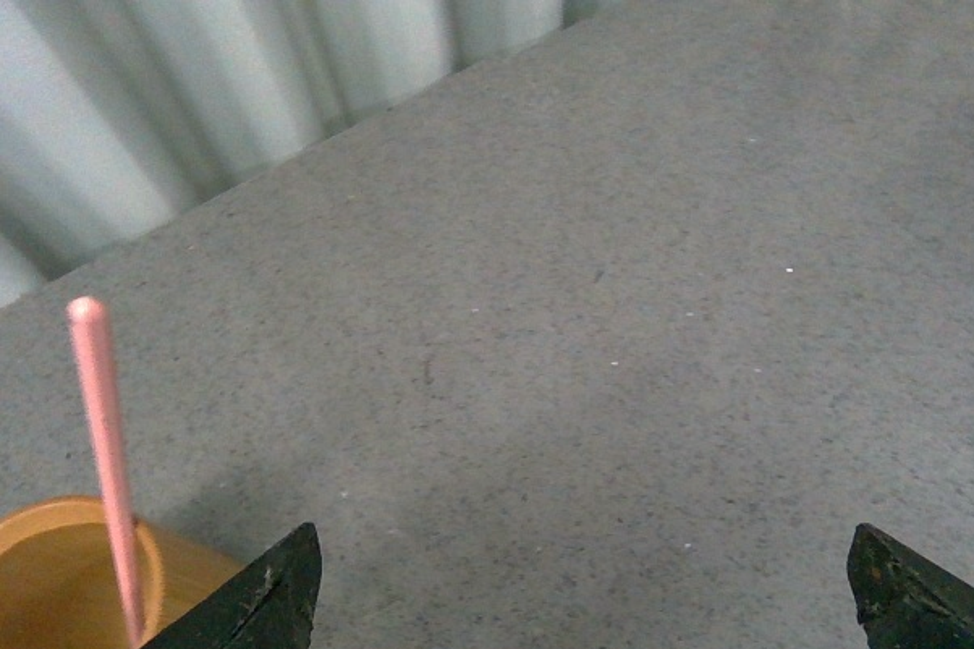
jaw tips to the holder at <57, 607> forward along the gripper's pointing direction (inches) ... 4
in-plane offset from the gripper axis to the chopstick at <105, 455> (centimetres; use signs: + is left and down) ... +12, +4
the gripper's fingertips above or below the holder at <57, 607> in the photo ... above
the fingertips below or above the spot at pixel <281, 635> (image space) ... above
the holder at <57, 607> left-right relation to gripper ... left
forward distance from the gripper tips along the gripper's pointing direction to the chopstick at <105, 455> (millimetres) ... 72
